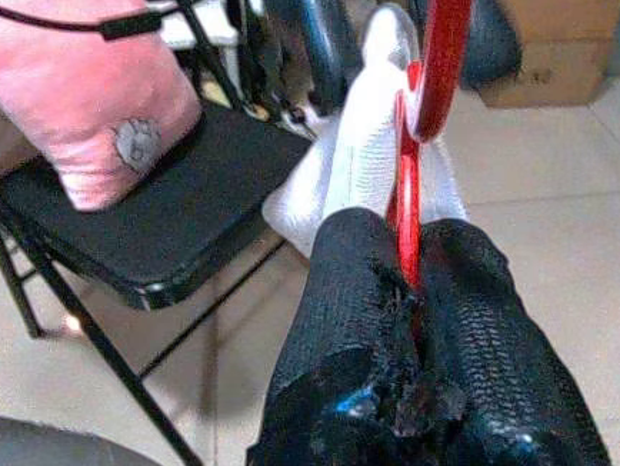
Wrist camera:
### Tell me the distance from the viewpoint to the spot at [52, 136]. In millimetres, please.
I'd say 734 millimetres.

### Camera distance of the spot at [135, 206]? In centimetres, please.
I'd estimate 79.9 centimetres.

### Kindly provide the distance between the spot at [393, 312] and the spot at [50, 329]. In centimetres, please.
About 120.4 centimetres apart.

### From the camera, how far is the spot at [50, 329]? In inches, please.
I'd say 45.2 inches.

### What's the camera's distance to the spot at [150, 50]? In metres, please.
It's 0.764 metres away.

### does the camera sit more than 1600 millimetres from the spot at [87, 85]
Nope.

